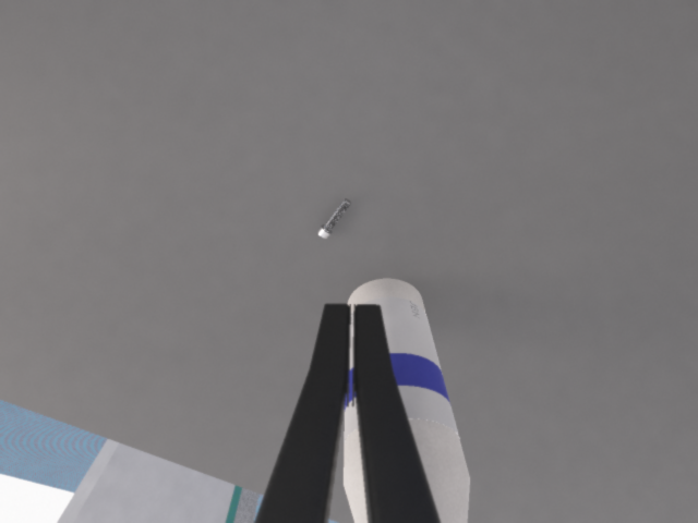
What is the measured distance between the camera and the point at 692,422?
0.26m

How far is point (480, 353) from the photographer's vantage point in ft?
0.67

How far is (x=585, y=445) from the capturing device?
0.963ft

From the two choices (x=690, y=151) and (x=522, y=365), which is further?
(x=522, y=365)

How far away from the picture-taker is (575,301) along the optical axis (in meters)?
0.17

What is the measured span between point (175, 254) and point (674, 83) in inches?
8.90

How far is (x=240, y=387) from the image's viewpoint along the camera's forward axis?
236 mm

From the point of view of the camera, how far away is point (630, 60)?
0.10 m

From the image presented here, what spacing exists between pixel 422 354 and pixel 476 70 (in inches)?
4.44

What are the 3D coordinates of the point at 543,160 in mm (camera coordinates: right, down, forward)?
(83, -43, 124)

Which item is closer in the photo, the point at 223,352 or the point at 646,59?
the point at 646,59

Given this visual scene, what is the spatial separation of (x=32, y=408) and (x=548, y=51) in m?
0.43

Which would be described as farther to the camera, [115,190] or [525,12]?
[115,190]

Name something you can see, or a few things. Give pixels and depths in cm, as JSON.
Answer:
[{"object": "bolt", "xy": [334, 219], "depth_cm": 13.7}, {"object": "bottle", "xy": [417, 399], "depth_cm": 11.0}]

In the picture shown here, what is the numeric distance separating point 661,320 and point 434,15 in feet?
0.73

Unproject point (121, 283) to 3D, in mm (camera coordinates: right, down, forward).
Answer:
(-132, 13, 170)

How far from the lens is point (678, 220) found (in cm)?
14.1

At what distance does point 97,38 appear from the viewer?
0.332 ft
